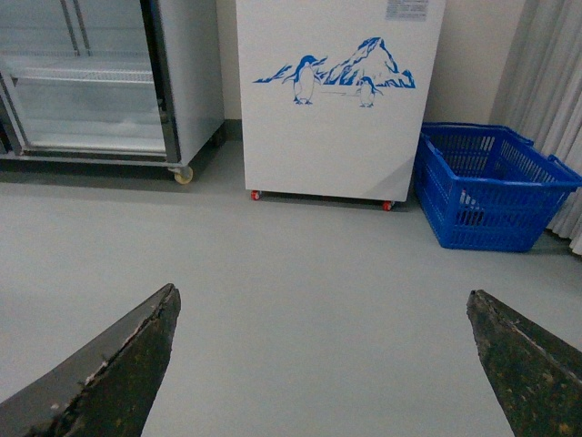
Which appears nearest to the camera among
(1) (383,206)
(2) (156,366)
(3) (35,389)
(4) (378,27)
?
(3) (35,389)

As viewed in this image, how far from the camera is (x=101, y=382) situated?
66 millimetres

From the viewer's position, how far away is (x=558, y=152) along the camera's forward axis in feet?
3.27

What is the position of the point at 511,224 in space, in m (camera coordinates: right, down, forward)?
(0.577, 0.002, 0.943)

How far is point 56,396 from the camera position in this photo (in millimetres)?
61

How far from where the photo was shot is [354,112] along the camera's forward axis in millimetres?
1008

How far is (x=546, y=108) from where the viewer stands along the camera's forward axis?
106.5 cm

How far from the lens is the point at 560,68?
1.02 meters

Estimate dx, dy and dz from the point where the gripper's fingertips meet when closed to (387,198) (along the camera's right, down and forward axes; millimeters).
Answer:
(293, -101, 1031)

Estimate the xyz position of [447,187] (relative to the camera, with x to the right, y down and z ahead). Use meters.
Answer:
(0.408, -0.095, 0.940)

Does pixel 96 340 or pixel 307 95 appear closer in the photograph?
pixel 96 340

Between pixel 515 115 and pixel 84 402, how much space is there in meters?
1.45

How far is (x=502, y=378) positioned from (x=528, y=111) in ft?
4.31

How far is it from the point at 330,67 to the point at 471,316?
37.81 inches

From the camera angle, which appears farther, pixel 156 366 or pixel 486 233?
pixel 486 233

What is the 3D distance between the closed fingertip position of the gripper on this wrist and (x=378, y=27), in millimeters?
972

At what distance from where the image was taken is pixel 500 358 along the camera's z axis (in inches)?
3.37

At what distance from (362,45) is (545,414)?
0.99 metres

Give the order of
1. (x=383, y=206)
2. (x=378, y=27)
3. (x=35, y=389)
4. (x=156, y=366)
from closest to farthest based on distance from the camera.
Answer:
(x=35, y=389) → (x=156, y=366) → (x=378, y=27) → (x=383, y=206)

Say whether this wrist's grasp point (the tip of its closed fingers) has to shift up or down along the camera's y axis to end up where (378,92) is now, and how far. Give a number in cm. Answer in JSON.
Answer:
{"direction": "up", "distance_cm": 37.4}

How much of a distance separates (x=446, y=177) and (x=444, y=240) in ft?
0.57

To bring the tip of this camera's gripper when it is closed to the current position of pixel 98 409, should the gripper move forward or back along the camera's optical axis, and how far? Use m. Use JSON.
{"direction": "back", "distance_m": 0.036}

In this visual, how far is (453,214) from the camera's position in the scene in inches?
37.13

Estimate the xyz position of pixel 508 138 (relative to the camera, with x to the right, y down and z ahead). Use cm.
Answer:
(70.0, -27.2, 115.7)

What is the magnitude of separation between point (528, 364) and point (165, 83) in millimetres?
1042

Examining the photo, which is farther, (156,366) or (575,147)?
(575,147)

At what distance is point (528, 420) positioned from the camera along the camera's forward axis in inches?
3.06
